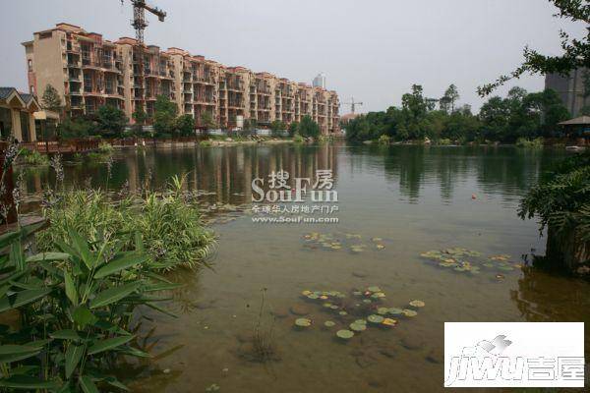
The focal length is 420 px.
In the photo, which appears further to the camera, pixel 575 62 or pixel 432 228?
pixel 432 228

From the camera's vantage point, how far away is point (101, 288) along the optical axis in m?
3.59

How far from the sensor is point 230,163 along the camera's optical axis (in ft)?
93.2

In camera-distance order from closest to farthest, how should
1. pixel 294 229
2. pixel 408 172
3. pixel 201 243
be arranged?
pixel 201 243 → pixel 294 229 → pixel 408 172

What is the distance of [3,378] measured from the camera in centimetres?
248

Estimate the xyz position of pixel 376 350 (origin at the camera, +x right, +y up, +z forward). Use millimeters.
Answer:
(830, -1574, 4344)

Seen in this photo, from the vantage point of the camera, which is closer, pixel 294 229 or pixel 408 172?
pixel 294 229

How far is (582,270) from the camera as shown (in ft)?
20.4

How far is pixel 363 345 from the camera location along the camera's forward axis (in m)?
4.43

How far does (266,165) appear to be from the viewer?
27625 millimetres

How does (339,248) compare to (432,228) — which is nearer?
(339,248)

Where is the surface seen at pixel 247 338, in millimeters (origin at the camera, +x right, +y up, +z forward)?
(-512, -1524, 4555)

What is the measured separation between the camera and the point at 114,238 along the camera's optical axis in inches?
170

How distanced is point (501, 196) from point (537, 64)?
821cm

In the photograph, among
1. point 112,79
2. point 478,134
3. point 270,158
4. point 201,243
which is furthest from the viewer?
point 478,134

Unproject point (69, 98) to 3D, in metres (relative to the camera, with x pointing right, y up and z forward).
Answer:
(-28.58, 12.39, 53.78)

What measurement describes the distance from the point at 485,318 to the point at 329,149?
2009 inches

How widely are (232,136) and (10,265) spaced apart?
76.1 meters

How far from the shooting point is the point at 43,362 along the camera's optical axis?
3.12 meters

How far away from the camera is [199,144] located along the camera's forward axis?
58500 millimetres

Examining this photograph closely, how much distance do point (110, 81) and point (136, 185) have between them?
164 feet

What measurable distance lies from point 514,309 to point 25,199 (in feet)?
40.9

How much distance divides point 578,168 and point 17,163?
25200 millimetres
